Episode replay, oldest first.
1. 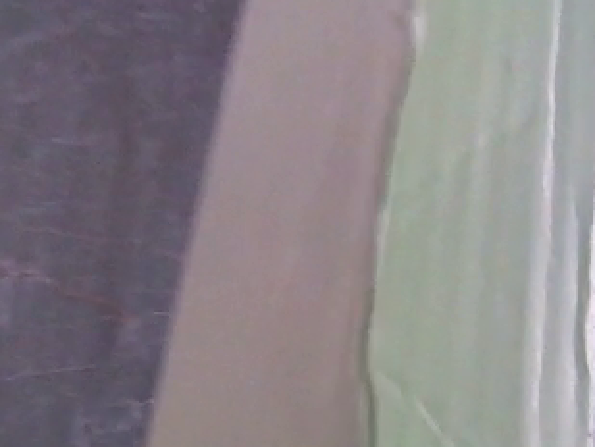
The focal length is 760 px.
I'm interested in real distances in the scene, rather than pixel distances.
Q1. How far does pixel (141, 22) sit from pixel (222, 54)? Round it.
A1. 1 inch

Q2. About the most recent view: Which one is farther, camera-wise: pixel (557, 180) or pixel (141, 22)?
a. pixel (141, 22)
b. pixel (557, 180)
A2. a. pixel (141, 22)

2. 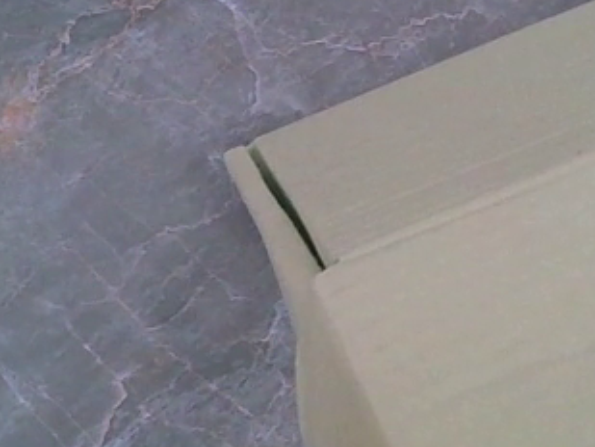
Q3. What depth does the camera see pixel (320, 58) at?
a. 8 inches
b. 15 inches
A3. a. 8 inches

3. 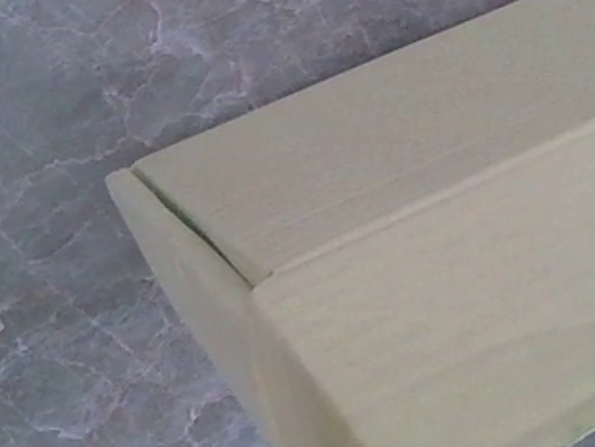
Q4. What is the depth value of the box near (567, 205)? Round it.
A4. 4 inches

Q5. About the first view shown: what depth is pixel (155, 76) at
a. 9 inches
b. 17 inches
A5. a. 9 inches

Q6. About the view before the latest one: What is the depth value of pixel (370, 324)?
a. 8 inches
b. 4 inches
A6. b. 4 inches

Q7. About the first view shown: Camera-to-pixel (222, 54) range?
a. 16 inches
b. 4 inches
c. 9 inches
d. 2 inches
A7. c. 9 inches

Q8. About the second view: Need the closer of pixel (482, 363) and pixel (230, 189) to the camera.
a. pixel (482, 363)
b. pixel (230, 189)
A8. a. pixel (482, 363)

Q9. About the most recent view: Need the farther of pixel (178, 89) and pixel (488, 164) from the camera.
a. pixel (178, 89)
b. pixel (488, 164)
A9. a. pixel (178, 89)

